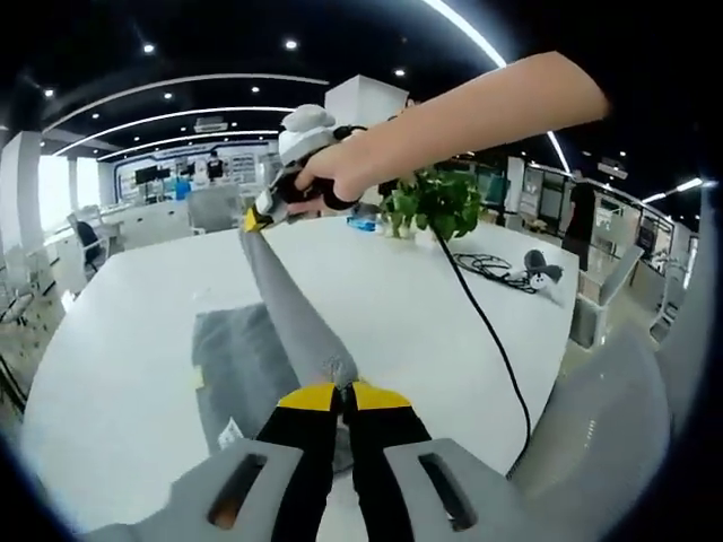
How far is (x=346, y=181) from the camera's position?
22.1 cm

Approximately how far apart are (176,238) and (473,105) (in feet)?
8.969

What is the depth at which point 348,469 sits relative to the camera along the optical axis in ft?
0.582

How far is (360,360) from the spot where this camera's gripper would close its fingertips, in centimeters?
21.7

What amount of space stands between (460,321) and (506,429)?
9.72 inches

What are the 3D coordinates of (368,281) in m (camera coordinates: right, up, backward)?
(0.036, -0.015, -0.568)

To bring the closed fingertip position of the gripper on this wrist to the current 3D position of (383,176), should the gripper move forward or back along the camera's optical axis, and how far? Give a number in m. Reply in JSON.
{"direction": "forward", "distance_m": 0.083}

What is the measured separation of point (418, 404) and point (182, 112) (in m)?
5.816

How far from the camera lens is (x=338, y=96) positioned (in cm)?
315.8

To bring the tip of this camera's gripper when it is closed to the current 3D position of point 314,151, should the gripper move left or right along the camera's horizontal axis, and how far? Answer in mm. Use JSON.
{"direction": "left", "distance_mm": 42}

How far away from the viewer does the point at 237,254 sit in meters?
0.695

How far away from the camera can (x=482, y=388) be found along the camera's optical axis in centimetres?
27.3

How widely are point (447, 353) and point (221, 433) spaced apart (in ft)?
1.101

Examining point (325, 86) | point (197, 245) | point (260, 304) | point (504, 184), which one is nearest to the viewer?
point (260, 304)

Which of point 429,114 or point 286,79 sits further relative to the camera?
point 286,79

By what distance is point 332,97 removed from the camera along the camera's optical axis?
3300 millimetres

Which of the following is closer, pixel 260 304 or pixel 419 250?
pixel 260 304

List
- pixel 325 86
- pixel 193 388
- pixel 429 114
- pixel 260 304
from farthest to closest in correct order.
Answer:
pixel 325 86 > pixel 260 304 > pixel 193 388 > pixel 429 114

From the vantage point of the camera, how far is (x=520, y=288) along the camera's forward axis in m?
0.579

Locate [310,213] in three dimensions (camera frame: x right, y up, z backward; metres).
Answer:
(-0.055, 0.078, -0.295)

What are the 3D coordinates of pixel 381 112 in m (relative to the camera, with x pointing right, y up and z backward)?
(0.416, 2.456, -2.994)

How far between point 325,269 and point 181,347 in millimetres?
402

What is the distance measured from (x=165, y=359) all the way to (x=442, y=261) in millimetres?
768

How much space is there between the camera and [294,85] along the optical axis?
331.8cm

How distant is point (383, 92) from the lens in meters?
2.897

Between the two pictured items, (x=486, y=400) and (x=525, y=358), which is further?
(x=525, y=358)

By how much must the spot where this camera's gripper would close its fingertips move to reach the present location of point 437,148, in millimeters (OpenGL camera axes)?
(71, 154, -44)
